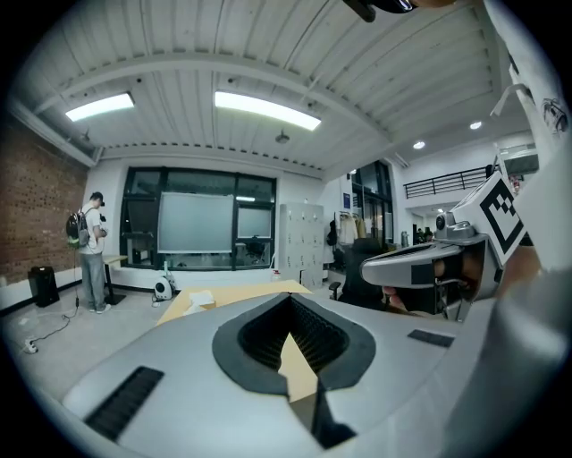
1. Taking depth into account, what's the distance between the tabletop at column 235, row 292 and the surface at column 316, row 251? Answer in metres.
2.05 meters.
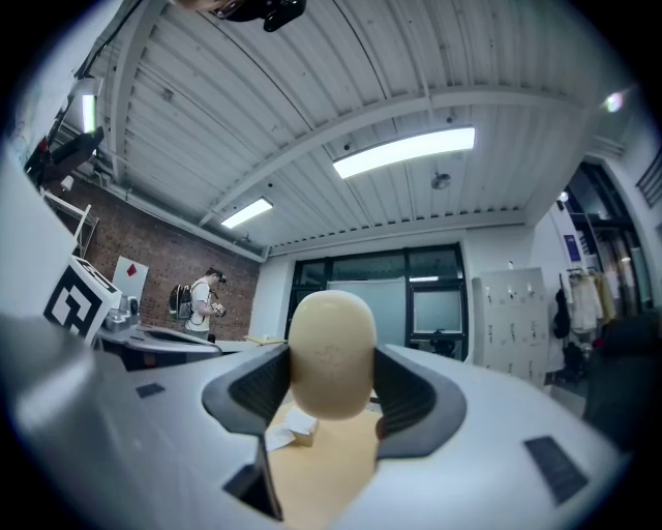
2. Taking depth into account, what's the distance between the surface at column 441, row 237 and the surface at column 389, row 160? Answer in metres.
1.74 meters.
